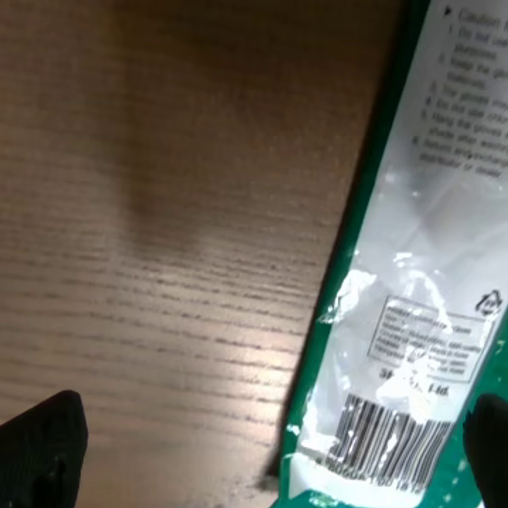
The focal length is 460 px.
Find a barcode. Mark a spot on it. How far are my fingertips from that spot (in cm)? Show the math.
Where the fingertips would meet: at (268, 418), depth ≈ 9.5 cm
Barcode: at (388, 446), depth ≈ 15.2 cm
Ahead = object depth − fingertip depth = 15.2 − 9.5 = 5.7 cm
Right of the fingertips ≈ 3.9 cm
Down from the fingertips ≈ 3.0 cm
Straight-line distance = √(ahead² + right² + down²) = √(5.7² + 3.9² + 3.0²) = 7.5 cm
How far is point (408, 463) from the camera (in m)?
0.153
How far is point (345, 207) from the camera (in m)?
0.135
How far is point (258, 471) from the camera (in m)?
0.169
